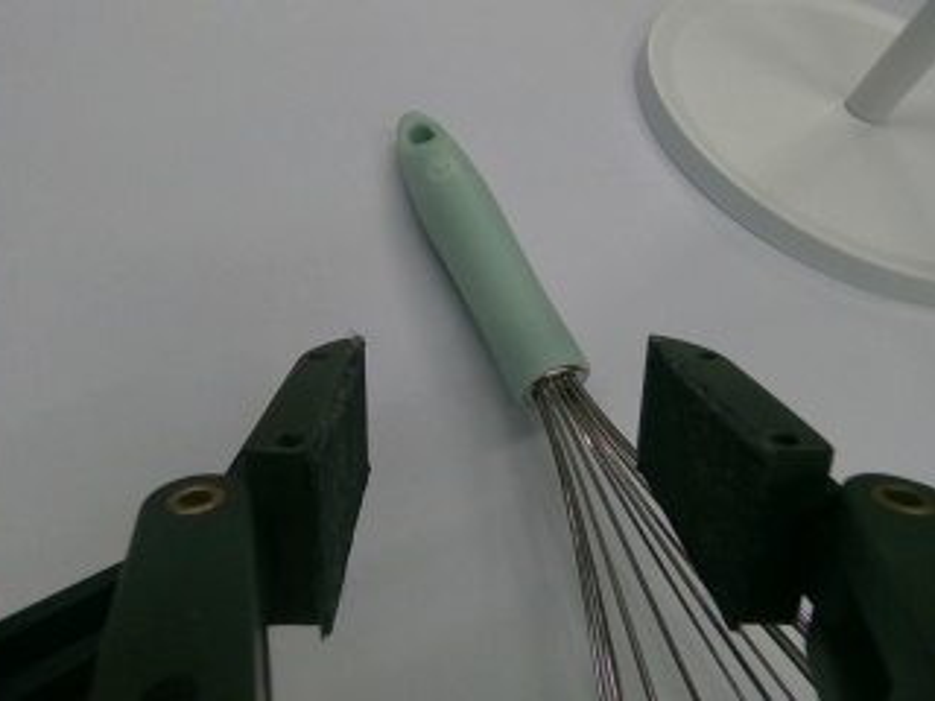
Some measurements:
The physical width of the green handle located at (530, 343) comes out to 2.2 cm.
